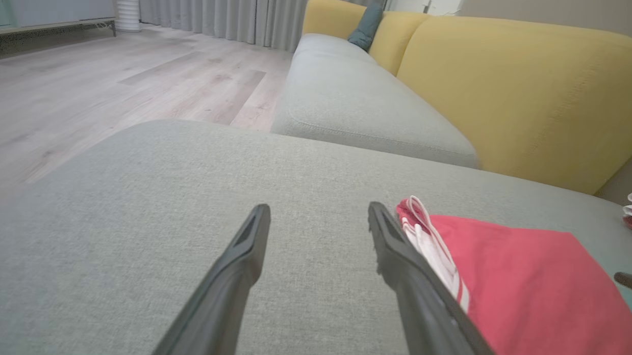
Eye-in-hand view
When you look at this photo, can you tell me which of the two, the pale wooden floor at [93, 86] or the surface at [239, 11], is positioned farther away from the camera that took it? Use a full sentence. Seen from the camera, of the pale wooden floor at [93, 86] and the surface at [239, 11] the further one is the surface at [239, 11].
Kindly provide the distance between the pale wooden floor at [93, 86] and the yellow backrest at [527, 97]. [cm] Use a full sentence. The yellow backrest at [527, 97] lies at a distance from the pale wooden floor at [93, 86] of about 191.9 cm.
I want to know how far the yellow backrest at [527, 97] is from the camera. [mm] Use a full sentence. The yellow backrest at [527, 97] has a depth from the camera of 608 mm.
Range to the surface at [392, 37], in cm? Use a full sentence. The camera sees the surface at [392, 37] at a depth of 170.0 cm.
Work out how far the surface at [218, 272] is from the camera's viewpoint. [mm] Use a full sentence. The range from the camera to the surface at [218, 272] is 71 mm.
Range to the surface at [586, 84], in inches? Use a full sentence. Relative to the camera, the surface at [586, 84] sits at a depth of 19.8 in.
